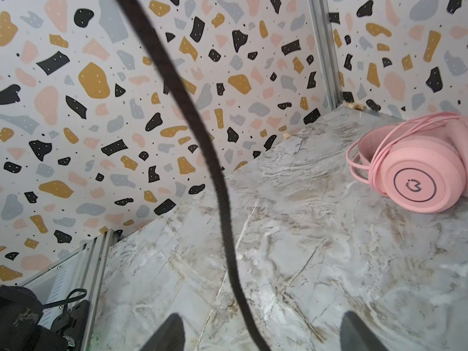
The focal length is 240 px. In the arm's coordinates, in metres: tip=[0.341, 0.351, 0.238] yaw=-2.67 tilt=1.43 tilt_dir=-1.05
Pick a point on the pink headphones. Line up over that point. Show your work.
Pink headphones: pixel (439, 167)
Going straight down, the gripper lands: below the image
Error right in the image ≈ 0.187 m
Error up in the image ≈ 0.201 m
Image right, in the arm's axes = (cos(yaw), sin(yaw)) = (cos(-2.67), sin(-2.67)) = (-0.891, -0.454)
Image up, in the arm's axes = (-sin(yaw), cos(yaw)) = (0.454, -0.891)
Move = error right × image right + error up × image up = 0.187 × (-0.891, -0.454) + 0.201 × (0.454, -0.891) = (-0.075, -0.264) m
New position = tip + move = (0.341, 0.351) + (-0.075, -0.264) = (0.266, 0.087) m
Length of the move = √((-0.075)² + (-0.264)²) = 0.274 m
Lined up before the move (within 0.02 m)? 0.274 ≥ 0.02, so no
